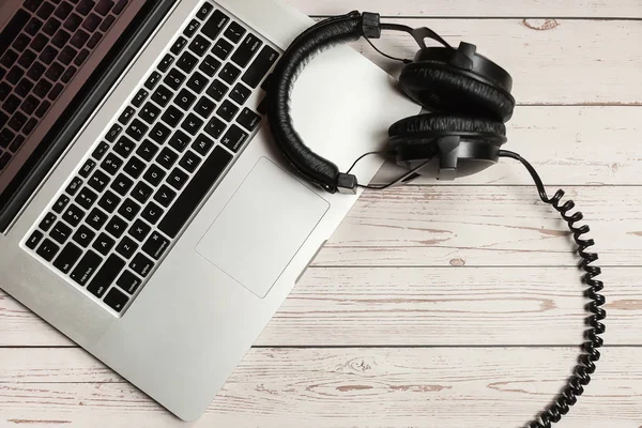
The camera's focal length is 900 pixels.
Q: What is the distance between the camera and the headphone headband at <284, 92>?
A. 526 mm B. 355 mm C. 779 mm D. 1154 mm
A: C.
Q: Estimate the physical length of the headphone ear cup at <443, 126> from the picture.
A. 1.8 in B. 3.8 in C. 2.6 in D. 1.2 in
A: B.
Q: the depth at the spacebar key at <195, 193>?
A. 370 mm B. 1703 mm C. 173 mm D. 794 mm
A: D.
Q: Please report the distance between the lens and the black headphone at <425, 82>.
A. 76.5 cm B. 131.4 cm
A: A.
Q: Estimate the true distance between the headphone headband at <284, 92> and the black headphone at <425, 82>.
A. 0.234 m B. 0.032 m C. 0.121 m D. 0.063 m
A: C.
